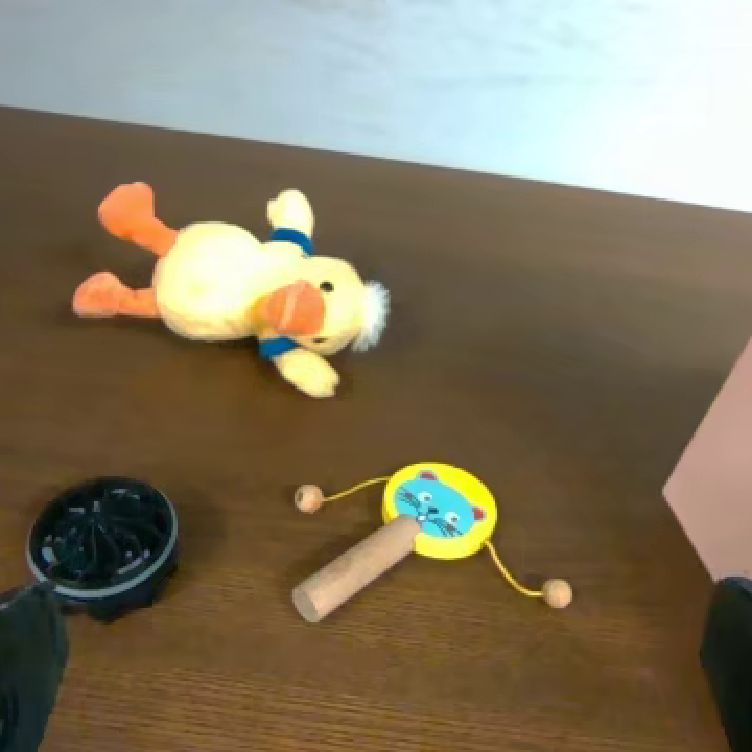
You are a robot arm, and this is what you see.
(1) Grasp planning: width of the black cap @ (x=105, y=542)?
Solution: 5.3 centimeters
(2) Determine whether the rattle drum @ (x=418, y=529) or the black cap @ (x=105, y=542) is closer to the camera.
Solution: the black cap
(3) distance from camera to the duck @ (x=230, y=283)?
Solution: 33.6 centimeters
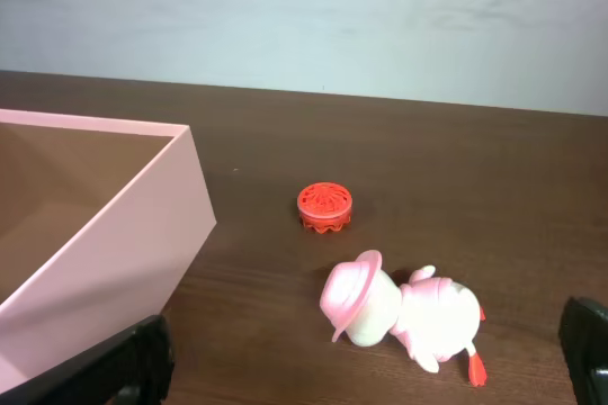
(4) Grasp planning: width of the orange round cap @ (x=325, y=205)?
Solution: 5.0 centimeters
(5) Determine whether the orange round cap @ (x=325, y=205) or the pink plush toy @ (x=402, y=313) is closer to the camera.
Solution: the pink plush toy
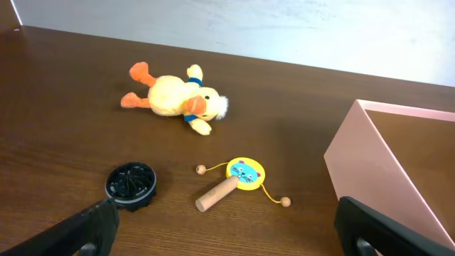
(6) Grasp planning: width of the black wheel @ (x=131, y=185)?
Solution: 5.1 centimeters
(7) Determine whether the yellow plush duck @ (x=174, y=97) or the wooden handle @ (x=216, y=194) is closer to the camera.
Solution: the wooden handle
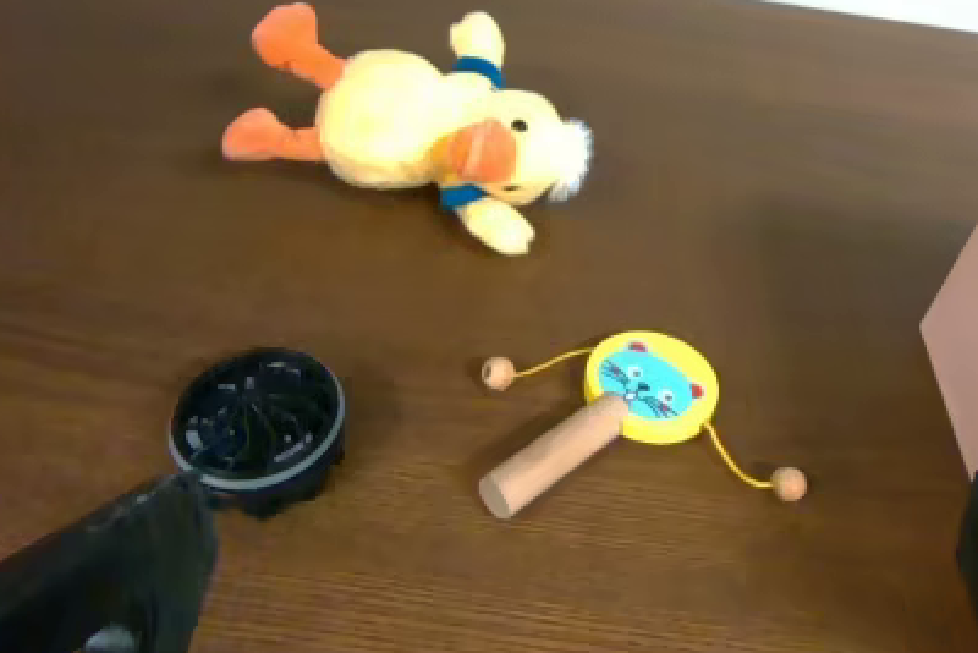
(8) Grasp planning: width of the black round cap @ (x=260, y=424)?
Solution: 5.3 centimeters
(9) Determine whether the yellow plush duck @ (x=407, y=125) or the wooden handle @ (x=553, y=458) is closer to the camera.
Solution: the wooden handle
